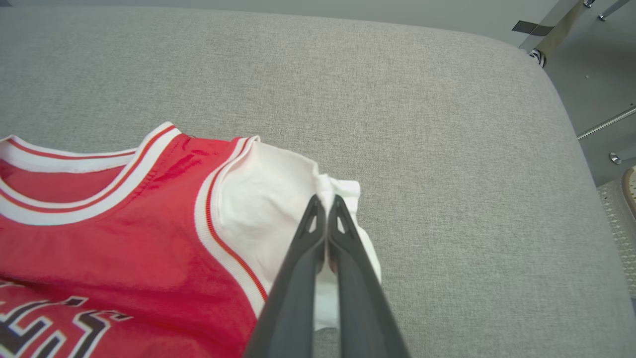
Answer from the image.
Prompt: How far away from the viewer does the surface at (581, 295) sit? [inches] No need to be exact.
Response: Around 7 inches.

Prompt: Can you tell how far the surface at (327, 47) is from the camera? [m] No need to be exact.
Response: Around 0.26 meters.

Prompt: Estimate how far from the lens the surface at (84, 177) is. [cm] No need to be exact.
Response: Around 18 centimeters.

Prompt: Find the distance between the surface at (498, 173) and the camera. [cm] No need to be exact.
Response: Around 22 centimeters.

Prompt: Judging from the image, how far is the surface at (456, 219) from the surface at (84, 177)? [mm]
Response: Around 292 millimeters.

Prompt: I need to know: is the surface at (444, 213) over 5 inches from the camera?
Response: Yes.

